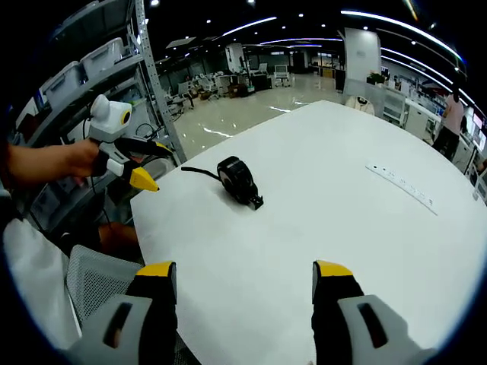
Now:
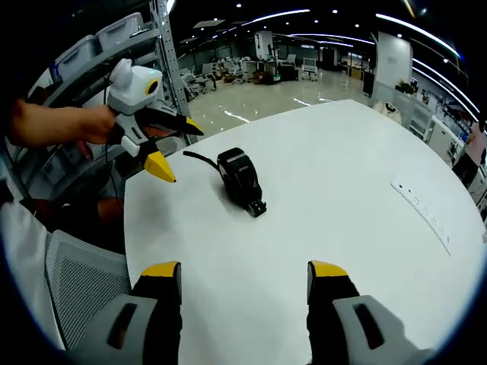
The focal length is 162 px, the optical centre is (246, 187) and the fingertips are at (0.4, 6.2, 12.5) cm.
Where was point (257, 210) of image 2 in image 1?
[256, 203]
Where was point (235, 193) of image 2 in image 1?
[236, 193]
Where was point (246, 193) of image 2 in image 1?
[245, 191]
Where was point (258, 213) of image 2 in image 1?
[257, 205]
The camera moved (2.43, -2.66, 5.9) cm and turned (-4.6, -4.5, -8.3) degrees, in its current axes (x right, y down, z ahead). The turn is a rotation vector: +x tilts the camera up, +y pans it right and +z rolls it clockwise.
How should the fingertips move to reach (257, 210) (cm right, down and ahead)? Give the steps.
In image 1: (256, 203)
Lens distortion: small
With the camera's turn undone = (256, 203) rotated by (4.6, 4.5, 8.3) degrees = (267, 192)
Shift in y = 192 - 210 = -18 px
Pixels from centre = 192 - 187 = 5 px
Depth = (focal length × move down - pixels from centre × move ahead) / shift = (162 × (-2.66) - 5 × 5.9) / (-18) = (-430.92 - 29.5) / (-18) = -460.42 / (-18) = 25.6 cm
Right of the camera = (x - centre x) × depth / focal length = (257 - 246) × 25.6 / 162 = 1.7 cm
Down from the camera = (y - centre y) × depth / focal length = (210 - 187) × 25.6 / 162 = 3.6 cm
Offset = (right, down, depth) - fingertips = (1.7, 3.6, 25.6) - (0.4, 6.2, 12.5) = (1.3, -2.6, 13.1) cm
If I closed now, would that point be between the fingertips? no
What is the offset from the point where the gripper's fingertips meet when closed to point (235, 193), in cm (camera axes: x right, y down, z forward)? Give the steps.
In image 1: (236, 193)
Lens distortion: small
With the camera's turn undone = (236, 193) rotated by (4.6, 4.5, 8.3) degrees = (249, 179)
Shift in x = 249 - 235 = 14 px
Pixels from centre = 249 - 246 = 3 px
Depth = (focal length × move right - pixels from centre × move ahead) / shift = (162 × 2.43 - 3 × 5.9) / 14 = (393.66 - 17.7) / 14 = 375.96 / 14 = 26.9 cm
Right of the camera = (x - centre x) × depth / focal length = (235 - 246) × 26.9 / 162 = -1.8 cm
Down from the camera = (y - centre y) × depth / focal length = (193 - 187) × 26.9 / 162 = 1.0 cm
Offset = (right, down, depth) - fingertips = (-1.8, 1.0, 26.9) - (0.4, 6.2, 12.5) = (-2.2, -5.2, 14.4) cm
If I closed now, would that point be between the fingertips? no
